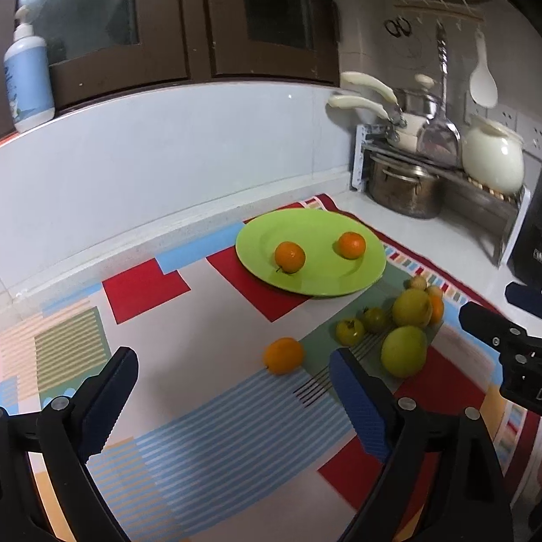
Operator: If the photo were rotated 180 degrees, which side of the green apple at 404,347 would the orange at 289,255 be on, left or right?
Robot: Right.
Operator: Suppose a person claims the green apple is farther from the lens than the orange at 289,255. Is that person wrong or right?
Robot: Wrong.
Operator: To have a horizontal scan of the image reach the green apple before the orange at 289,255, should it begin at the right or left edge?
Robot: Right.
Operator: If the camera may only move in a straight line, which of the green apple or the orange at 289,255 is the shorter trip to bump?
Robot: The green apple.
